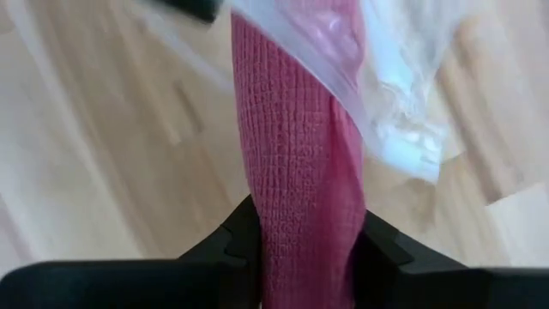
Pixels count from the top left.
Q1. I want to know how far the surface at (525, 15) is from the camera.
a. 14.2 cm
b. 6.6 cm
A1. a.

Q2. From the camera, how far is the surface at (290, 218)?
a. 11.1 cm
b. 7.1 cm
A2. b.

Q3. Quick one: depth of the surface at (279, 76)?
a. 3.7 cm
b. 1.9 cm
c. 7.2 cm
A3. c.

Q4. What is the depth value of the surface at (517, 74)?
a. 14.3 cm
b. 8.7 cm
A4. a.

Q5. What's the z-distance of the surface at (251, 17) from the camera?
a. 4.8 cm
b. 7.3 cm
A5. b.

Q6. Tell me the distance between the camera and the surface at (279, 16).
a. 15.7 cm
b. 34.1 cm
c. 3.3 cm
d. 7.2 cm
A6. d.

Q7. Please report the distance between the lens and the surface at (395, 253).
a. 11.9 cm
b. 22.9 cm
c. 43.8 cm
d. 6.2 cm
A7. d.

